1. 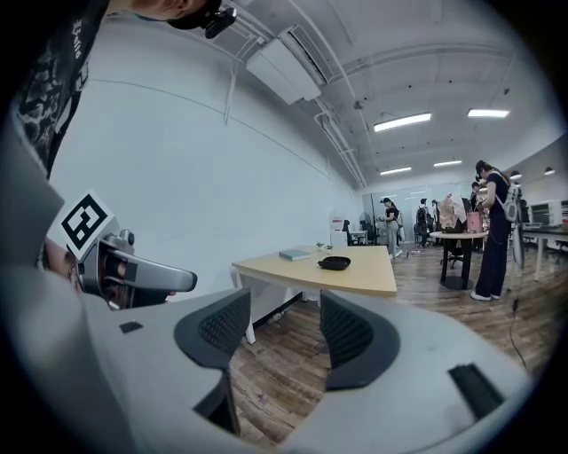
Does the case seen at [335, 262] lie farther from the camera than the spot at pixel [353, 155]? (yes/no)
no
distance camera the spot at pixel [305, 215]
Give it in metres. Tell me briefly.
Approximately 2.07 metres.
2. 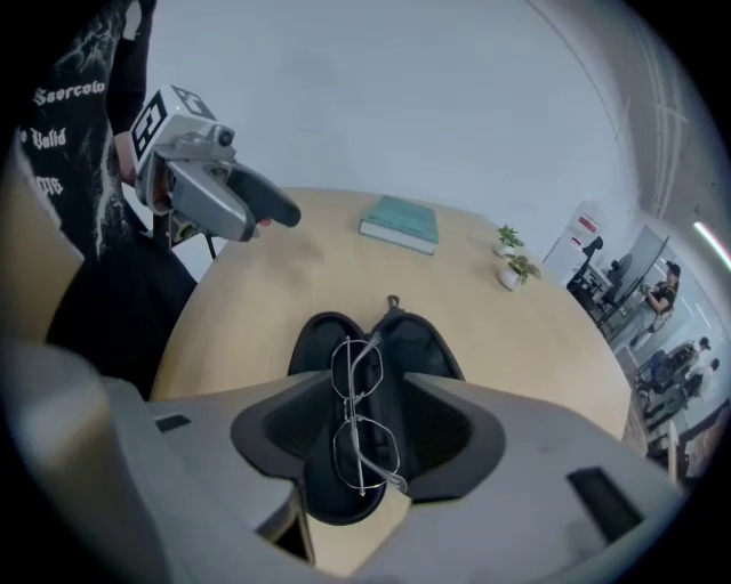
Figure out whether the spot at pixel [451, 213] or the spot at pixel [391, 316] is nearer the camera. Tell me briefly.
The nearer one is the spot at pixel [391, 316].
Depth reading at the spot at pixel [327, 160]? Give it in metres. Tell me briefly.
Close to 0.60 metres.
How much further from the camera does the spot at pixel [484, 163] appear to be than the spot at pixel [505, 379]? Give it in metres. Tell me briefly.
About 0.49 metres.
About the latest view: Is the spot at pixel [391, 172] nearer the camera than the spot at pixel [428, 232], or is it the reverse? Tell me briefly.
The nearer one is the spot at pixel [428, 232].
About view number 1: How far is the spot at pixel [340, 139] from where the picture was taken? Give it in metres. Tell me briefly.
Its depth is about 2.60 metres.
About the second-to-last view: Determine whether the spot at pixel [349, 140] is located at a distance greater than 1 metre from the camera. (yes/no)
yes
